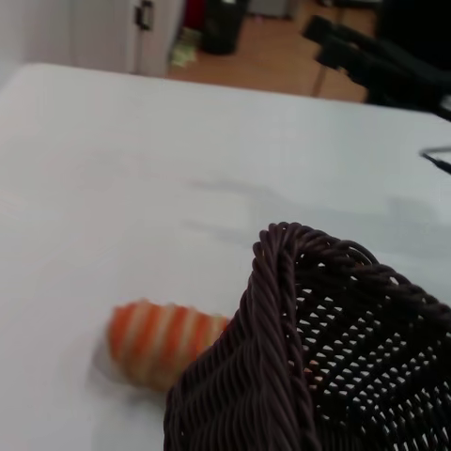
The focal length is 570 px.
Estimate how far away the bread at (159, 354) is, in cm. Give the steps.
Real size ≈ 7.4 cm
Edge pixels: (150, 388), (173, 304)
Size in pixels = √((173 − 150)² + (388 − 304)²) = 87 px
Distance = focal length × real size / size in pixels = 570 × 7.4 / 87 = 48.5 cm
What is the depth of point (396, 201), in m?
0.741
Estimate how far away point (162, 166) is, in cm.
77.1
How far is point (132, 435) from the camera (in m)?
0.460
